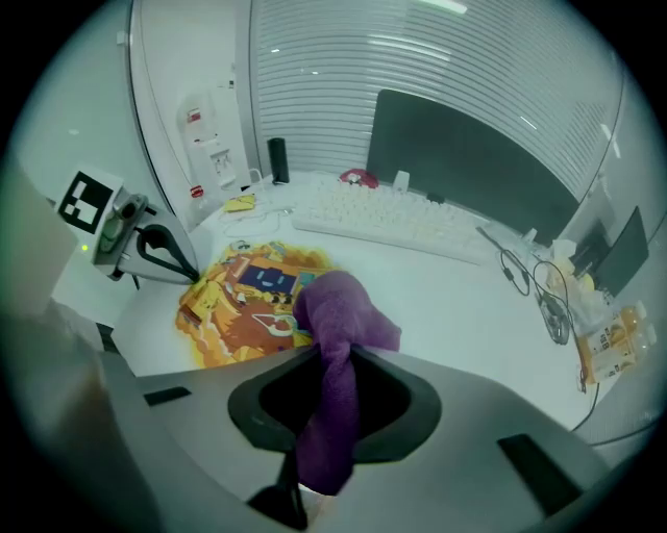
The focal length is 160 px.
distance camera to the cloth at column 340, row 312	11.3 cm
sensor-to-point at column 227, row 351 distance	13.2 cm
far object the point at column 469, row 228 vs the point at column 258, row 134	the point at column 258, row 134
